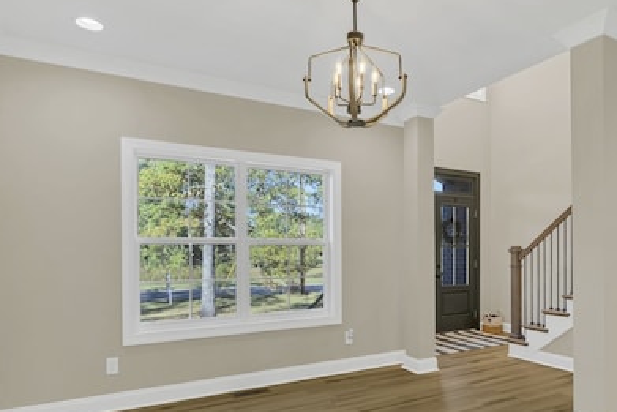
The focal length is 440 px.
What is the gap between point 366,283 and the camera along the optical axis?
472 cm

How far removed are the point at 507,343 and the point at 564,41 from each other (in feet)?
13.5

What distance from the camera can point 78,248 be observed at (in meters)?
3.70

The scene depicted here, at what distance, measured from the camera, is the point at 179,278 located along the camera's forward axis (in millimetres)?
4065

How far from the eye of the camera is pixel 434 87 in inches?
167

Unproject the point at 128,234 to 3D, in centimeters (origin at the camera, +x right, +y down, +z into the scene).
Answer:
(-144, 25, 386)

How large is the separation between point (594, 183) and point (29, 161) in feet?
13.3

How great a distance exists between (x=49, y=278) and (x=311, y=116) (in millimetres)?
2680

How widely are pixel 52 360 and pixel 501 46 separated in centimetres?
414

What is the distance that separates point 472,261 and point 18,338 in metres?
5.90

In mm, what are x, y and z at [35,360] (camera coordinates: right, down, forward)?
(-1997, 1166, 3486)

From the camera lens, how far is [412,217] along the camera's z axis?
4.74 m

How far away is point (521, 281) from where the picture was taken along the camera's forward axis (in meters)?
5.51

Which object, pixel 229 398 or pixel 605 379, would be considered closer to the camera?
pixel 605 379

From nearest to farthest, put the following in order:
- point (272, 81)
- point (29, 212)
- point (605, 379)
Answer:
point (605, 379) → point (29, 212) → point (272, 81)

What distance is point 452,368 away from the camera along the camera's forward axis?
455 centimetres

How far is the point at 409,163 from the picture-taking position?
4874 millimetres

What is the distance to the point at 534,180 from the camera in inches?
249

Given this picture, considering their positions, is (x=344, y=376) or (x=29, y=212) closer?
(x=29, y=212)

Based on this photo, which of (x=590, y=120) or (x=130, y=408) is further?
(x=130, y=408)

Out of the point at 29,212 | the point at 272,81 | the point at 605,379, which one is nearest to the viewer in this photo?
the point at 605,379

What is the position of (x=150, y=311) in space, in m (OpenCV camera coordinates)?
(-1.33, 0.93, 3.96)

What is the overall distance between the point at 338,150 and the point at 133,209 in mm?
2030
